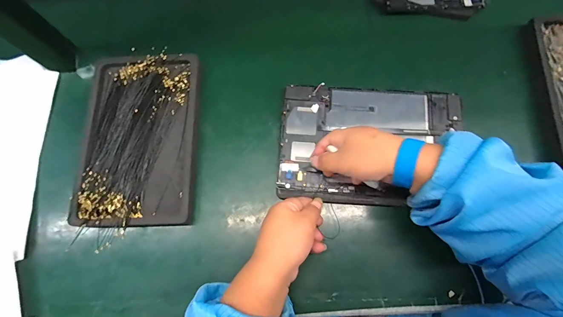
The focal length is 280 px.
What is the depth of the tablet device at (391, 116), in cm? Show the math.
Opposite edges: (281, 117), (462, 128)
Actual size: about 24.2 cm
Size in pixels = sqrt((462 - 281)^2 + (128 - 117)^2) = 181 px
Depth = focal length * actual size / size in pixels = 280 * 24.2 / 181 = 37.4 cm
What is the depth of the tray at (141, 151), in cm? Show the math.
Opposite edges: (133, 55), (133, 226)
Actual size: about 24.4 cm
Size in pixels = 226 - 55 = 171 px
Depth = focal length * actual size / size in pixels = 280 * 24.4 / 171 = 40.0 cm
